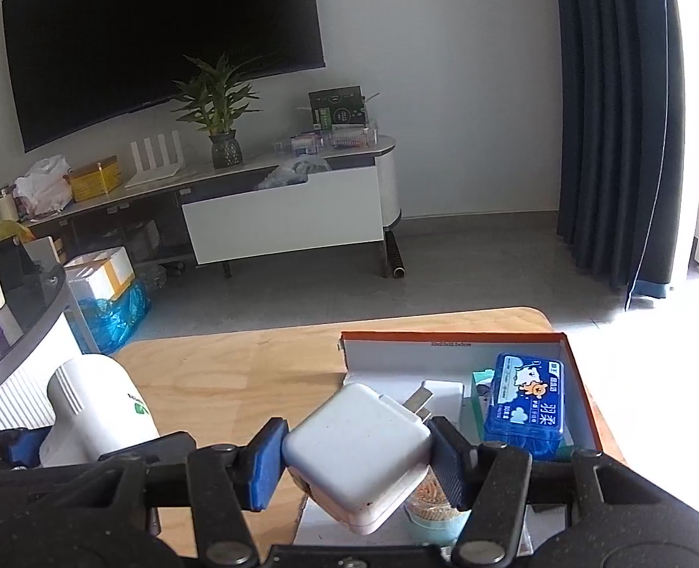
### dist the potted plant at pixel (219, 108) to the white square charger at pixel (359, 457) (metres)? Number only.
1.35

### The white router at pixel (154, 173) nearer to the lens than the low white TV cabinet at pixel (289, 213)? (yes/no)
No

### Would you say the yellow box at pixel (94, 178) sits under 2 m away from the camera? (yes/no)
Yes

### From where this photo was taken, how far away is the spot at pixel (439, 515) (metres)? Number only.
0.22

